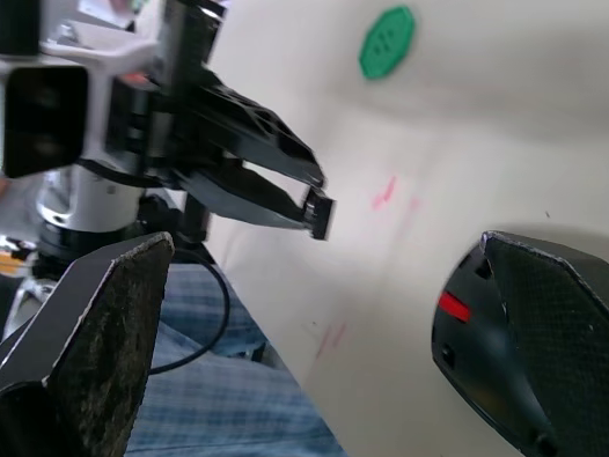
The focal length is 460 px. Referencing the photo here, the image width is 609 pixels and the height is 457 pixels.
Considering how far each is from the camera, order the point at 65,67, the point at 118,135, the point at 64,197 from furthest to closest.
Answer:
the point at 64,197 > the point at 118,135 > the point at 65,67

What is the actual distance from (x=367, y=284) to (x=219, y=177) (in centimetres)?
11.6

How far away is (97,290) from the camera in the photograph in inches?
2.54

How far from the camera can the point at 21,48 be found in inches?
5.91

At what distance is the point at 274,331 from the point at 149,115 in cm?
19.4

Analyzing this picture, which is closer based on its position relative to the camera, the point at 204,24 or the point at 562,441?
the point at 562,441

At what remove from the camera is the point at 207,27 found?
174mm

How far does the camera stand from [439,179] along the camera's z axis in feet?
0.742

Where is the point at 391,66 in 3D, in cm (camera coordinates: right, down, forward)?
(5.3, -9.8, 27.2)

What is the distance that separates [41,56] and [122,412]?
5.63 inches

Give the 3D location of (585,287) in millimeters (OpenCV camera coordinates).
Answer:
(43, 9, 71)

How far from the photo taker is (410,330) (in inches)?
8.70

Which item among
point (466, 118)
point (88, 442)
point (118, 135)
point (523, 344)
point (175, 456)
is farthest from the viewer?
point (175, 456)

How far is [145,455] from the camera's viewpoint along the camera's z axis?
0.731m

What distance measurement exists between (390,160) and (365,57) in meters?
0.082

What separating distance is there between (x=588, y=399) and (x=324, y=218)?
0.094m

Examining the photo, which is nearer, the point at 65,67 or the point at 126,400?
the point at 126,400

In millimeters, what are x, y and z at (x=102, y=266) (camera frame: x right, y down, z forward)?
(-32, 6, 70)

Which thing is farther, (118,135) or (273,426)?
(273,426)

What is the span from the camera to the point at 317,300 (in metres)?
0.288

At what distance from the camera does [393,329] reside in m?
0.231

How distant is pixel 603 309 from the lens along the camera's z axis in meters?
0.067

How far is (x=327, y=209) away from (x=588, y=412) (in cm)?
9.4
